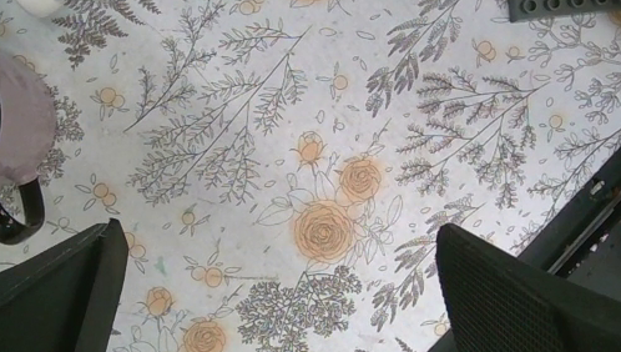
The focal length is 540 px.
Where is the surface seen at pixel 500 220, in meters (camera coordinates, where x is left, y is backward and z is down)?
(-0.127, -0.368, 0.030)

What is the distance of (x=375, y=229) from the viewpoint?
35.9 cm

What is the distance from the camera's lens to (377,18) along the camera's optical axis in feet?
1.150

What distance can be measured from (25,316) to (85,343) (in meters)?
0.029

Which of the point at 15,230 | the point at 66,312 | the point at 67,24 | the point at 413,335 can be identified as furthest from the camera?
the point at 413,335

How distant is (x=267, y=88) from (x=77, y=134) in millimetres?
125

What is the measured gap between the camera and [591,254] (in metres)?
0.374

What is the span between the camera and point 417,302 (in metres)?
0.365

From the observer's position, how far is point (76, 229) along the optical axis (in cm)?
33.9

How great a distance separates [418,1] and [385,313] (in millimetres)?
208

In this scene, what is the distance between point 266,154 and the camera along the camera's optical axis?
0.349m

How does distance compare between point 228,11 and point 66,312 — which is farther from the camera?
point 228,11

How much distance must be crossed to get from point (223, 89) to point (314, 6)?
8.0 centimetres

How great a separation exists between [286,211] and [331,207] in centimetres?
3.0

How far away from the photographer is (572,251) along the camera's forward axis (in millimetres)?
379

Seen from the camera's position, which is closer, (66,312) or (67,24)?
(66,312)

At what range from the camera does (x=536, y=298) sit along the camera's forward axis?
92 millimetres

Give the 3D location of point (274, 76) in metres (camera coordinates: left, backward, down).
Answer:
(0.024, -0.346, -0.064)

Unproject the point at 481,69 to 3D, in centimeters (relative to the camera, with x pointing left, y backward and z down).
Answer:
(-11.3, -36.0, -7.1)

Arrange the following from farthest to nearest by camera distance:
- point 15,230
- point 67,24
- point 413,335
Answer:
point 413,335, point 67,24, point 15,230

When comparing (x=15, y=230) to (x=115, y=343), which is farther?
(x=115, y=343)

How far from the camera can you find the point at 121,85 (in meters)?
0.336

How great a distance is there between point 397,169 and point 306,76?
0.085m
